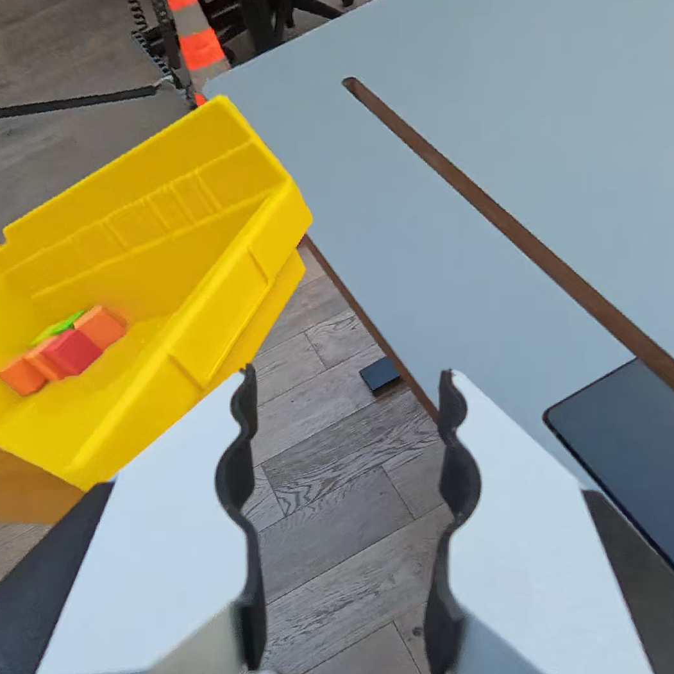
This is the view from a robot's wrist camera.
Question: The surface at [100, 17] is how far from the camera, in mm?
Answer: The camera is 3286 mm from the surface at [100, 17].

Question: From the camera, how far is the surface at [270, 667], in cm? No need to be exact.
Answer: It's roughly 101 cm from the lens.

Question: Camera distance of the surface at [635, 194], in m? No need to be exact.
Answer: Looks like 0.52 m.

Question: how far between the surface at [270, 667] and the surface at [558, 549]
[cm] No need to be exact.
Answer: Around 117 cm.

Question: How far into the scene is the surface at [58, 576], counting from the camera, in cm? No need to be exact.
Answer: 7 cm.

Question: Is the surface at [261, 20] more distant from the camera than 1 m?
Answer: Yes

